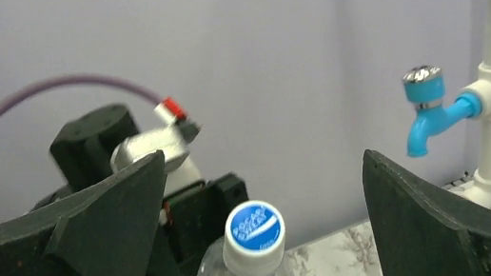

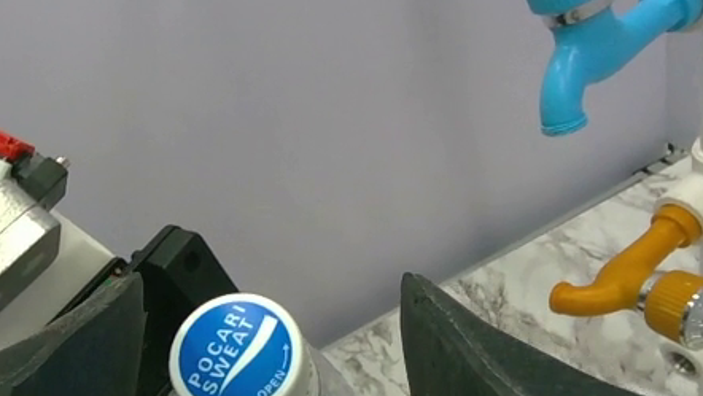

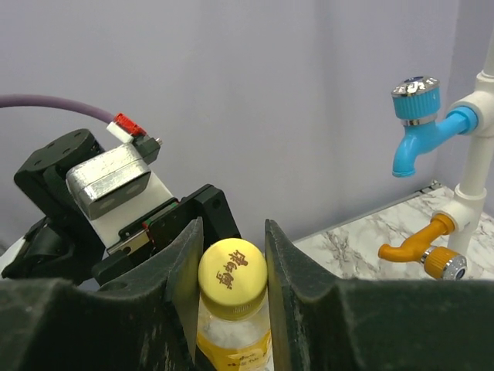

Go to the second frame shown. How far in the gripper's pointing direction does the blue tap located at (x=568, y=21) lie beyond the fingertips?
6.1 inches or so.
